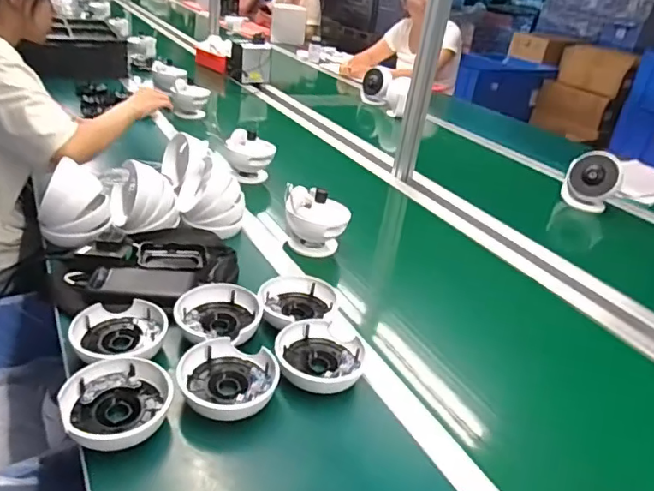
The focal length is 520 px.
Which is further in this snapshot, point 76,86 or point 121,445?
point 76,86

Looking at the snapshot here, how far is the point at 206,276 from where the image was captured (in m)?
0.819

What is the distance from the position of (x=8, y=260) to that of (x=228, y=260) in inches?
23.26

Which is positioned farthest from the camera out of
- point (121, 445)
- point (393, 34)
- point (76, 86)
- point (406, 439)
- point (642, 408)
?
point (393, 34)

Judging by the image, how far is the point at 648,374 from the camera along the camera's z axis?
2.643 ft

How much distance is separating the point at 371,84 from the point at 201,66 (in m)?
0.750

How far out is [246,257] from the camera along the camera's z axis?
93.0 centimetres

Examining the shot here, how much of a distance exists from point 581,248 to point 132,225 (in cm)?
109.6

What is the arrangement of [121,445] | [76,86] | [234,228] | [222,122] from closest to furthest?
[121,445], [234,228], [76,86], [222,122]

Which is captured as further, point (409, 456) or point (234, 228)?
point (234, 228)

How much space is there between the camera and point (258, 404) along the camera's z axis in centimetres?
59.0

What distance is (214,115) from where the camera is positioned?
222.1cm

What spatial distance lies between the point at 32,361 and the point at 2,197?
0.352 metres

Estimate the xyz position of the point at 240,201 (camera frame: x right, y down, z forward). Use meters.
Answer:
(-0.162, -0.081, 0.959)

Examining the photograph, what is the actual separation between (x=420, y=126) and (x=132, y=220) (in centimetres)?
73.0

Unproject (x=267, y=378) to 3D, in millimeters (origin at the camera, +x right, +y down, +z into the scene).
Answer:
(-72, 160, 626)

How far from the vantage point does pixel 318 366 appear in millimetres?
679

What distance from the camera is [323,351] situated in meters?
0.699

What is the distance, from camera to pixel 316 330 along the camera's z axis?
0.722m

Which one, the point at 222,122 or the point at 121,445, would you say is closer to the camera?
the point at 121,445

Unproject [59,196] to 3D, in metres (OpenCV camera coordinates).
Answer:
(-0.436, -0.079, 0.826)

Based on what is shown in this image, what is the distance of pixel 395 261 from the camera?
1396mm

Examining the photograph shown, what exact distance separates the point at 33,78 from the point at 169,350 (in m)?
0.670
